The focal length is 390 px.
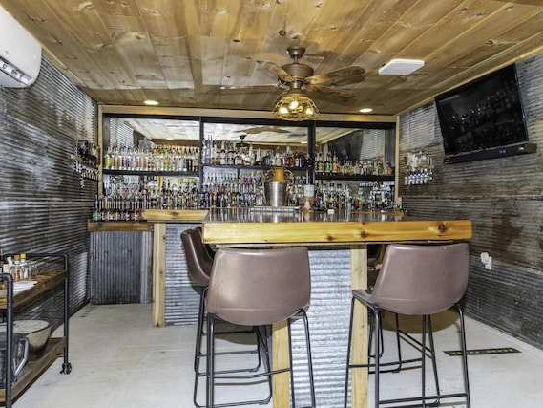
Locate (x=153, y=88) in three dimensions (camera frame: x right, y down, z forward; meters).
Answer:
(-1.28, -1.25, 4.25)

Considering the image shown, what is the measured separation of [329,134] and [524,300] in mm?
3348

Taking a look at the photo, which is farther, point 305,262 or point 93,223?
point 93,223

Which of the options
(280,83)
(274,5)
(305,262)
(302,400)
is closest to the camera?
(305,262)

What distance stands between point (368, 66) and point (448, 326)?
254 centimetres

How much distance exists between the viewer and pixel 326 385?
6.79 ft

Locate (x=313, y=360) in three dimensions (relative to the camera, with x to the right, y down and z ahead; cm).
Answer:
(22, 82, 205)

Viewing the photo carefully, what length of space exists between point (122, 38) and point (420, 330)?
3.51m

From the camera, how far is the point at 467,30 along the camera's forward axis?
9.01 ft

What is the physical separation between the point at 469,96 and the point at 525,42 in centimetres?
81

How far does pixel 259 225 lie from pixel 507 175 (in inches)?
113

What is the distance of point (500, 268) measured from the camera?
11.8 feet

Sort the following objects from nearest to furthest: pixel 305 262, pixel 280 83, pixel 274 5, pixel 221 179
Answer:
1. pixel 305 262
2. pixel 274 5
3. pixel 280 83
4. pixel 221 179

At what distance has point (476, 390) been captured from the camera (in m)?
2.44

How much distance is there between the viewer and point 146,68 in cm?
361

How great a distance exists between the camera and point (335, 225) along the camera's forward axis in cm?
178

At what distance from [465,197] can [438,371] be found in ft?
6.64

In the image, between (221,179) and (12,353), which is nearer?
(12,353)

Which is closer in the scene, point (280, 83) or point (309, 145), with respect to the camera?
point (280, 83)

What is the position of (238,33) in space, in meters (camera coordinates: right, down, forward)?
(-0.24, -1.23, 2.83)

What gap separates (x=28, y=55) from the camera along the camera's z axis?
2.70 m

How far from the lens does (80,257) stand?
4.32m

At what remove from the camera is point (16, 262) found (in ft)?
7.97
